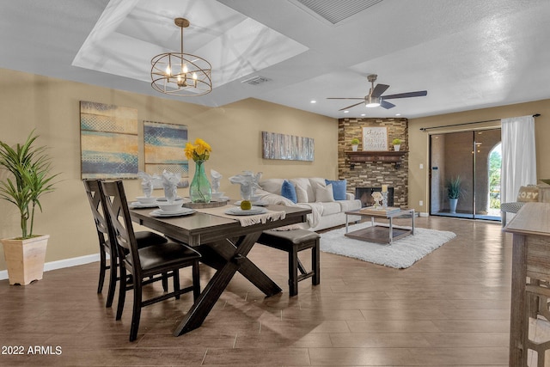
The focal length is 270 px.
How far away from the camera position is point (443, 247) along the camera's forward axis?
153 inches

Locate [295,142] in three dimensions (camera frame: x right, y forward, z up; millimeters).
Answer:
(440, 5969, 898)

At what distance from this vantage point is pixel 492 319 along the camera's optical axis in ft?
6.48

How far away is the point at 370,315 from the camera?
2039 millimetres

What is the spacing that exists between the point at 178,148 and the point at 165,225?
9.07ft

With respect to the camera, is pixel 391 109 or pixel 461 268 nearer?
pixel 461 268

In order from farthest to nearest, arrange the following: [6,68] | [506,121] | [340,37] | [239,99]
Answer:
[506,121] > [239,99] > [6,68] > [340,37]

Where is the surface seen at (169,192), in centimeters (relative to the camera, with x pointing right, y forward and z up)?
(-79, 206, -7)

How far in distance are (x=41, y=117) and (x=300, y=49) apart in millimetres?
2968

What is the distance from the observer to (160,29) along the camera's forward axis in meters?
3.00

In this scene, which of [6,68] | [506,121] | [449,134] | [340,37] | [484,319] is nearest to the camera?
[484,319]

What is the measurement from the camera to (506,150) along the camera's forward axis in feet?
18.6

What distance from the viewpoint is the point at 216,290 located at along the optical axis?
199 centimetres

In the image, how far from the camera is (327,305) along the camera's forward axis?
2.20 meters

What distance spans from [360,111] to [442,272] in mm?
4261

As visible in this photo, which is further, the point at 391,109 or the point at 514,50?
the point at 391,109

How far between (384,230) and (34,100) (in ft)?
16.6

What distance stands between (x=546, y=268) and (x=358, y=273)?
1914mm

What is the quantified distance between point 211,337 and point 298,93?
13.6 ft

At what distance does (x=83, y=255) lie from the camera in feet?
11.2

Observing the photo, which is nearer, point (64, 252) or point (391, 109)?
point (64, 252)

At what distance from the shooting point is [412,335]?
5.85 ft

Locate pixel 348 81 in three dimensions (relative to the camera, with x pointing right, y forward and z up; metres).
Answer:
(1.14, 4.24, 1.58)
